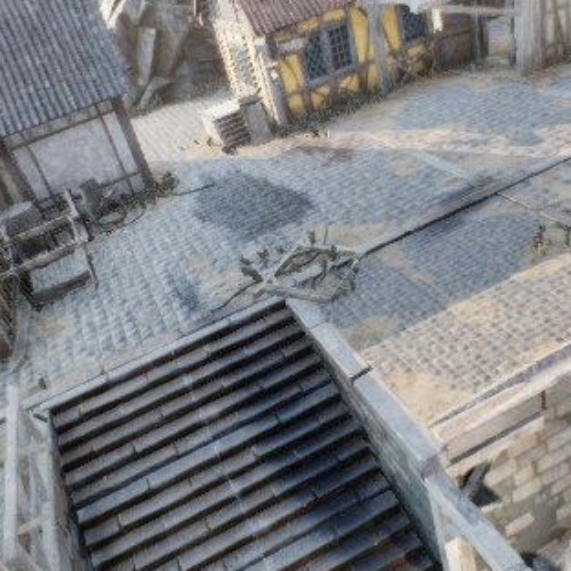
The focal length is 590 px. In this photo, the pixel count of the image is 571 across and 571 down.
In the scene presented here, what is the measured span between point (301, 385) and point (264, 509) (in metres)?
2.01

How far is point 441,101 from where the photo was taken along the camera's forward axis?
53.1ft

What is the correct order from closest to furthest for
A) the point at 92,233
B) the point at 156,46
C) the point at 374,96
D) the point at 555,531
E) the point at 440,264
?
1. the point at 555,531
2. the point at 440,264
3. the point at 92,233
4. the point at 374,96
5. the point at 156,46

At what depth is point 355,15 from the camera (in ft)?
54.4

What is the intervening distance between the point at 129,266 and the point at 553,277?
8.44 meters

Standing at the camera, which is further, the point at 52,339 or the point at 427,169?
the point at 427,169

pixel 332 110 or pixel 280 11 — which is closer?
pixel 280 11

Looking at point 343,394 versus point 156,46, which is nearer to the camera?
point 343,394

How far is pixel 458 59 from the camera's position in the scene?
17.9 meters

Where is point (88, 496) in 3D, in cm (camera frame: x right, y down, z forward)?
(-306, 324, 908)

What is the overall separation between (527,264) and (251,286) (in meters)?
4.76

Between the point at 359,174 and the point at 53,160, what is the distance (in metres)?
7.85

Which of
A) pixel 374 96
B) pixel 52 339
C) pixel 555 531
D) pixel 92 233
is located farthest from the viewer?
pixel 374 96

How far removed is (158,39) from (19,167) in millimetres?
11173

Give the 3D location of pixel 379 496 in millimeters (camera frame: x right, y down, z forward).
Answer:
(1434, 3250, 9383)

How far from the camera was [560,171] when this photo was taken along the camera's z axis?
11.7 metres

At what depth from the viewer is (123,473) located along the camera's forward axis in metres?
9.29

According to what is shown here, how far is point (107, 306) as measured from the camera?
11716mm

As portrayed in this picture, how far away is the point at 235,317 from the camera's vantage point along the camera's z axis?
406 inches

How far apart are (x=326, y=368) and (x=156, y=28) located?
18.8m

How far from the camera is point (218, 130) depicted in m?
17.4

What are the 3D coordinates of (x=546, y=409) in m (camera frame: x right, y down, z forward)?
(3.29, 1.54, 7.75)

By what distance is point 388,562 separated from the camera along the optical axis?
8.94 m
